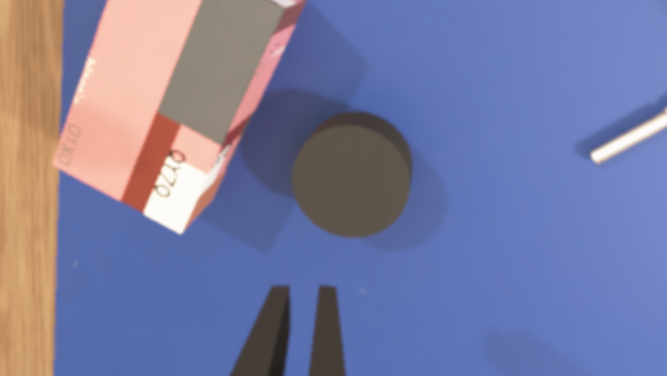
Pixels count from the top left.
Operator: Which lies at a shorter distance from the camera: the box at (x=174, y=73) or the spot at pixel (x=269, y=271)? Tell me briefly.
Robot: Looks like the box at (x=174, y=73).
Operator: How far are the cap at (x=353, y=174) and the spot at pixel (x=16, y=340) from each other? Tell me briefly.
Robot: About 18.7 cm apart.
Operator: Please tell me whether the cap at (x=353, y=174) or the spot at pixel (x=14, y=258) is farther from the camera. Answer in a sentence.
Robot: The more distant is the spot at pixel (x=14, y=258).
